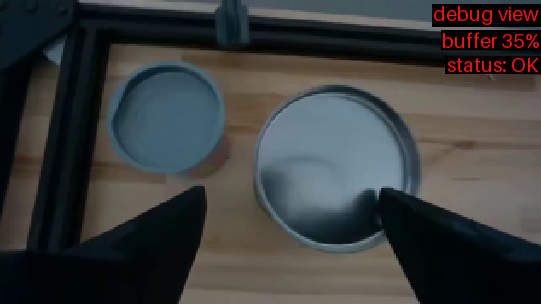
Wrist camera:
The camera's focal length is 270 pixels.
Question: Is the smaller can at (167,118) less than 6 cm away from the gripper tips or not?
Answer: no

